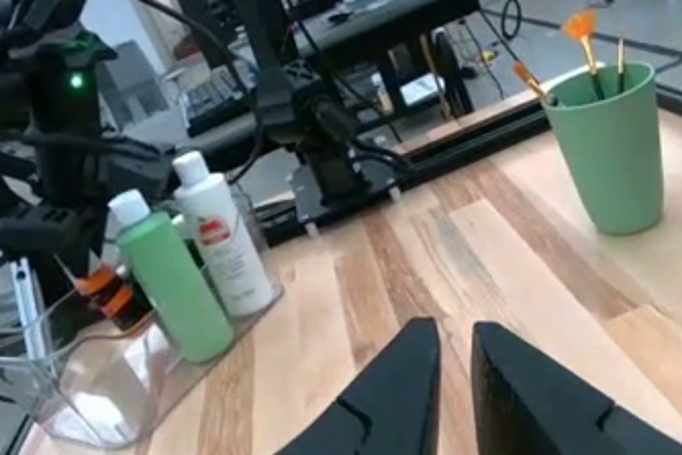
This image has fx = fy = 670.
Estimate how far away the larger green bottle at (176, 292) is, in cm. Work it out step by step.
Actual span ≈ 16.7 cm
Endpoints: (122, 193), (213, 358)
Span in pixels = √((213 - 122)² + (358 - 193)²) = 188 px
Depth = focal length × actual span / span in pixels = 670 × 16.7 / 188 = 59.5 cm
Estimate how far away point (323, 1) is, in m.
1.426
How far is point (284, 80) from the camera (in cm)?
71.4
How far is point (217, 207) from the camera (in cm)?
61.4
